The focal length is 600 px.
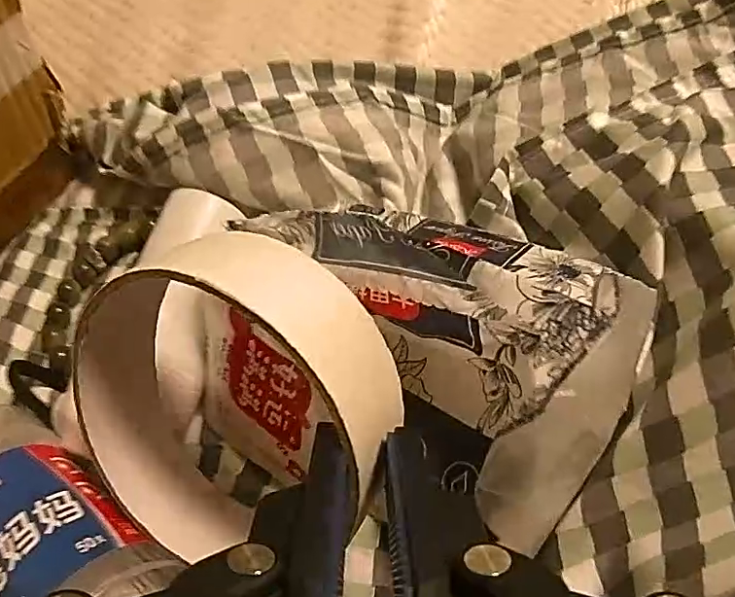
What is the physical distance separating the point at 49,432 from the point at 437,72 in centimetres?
21.6

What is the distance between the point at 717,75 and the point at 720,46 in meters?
0.020

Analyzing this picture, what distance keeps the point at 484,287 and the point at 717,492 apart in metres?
0.079

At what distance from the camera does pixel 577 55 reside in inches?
8.97

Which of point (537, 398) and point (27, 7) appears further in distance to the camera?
point (27, 7)

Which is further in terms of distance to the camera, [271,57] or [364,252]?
[271,57]

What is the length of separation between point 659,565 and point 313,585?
9.2 cm

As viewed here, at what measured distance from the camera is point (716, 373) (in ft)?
0.411

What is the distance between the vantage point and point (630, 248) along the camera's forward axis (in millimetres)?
156

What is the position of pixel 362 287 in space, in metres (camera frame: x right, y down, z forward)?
(-0.001, -0.003, 0.145)

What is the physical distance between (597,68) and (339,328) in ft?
0.550

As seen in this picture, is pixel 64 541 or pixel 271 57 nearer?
pixel 64 541

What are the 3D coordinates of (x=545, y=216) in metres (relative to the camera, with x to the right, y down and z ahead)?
(0.056, -0.026, 0.181)

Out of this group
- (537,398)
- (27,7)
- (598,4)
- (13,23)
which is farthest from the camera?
(27,7)

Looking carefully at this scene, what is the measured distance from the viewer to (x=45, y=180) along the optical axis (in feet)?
0.877

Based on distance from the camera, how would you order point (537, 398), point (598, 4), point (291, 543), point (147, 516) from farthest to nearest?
point (598, 4), point (147, 516), point (537, 398), point (291, 543)

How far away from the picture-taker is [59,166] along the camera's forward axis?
27.2 centimetres

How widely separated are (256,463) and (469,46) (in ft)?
0.744

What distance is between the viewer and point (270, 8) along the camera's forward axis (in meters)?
0.312

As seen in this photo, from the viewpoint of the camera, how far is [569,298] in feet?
0.406

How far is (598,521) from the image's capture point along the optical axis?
13.4 centimetres

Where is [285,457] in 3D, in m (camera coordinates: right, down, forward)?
(-0.024, 0.046, 0.167)

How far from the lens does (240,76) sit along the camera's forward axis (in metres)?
0.234
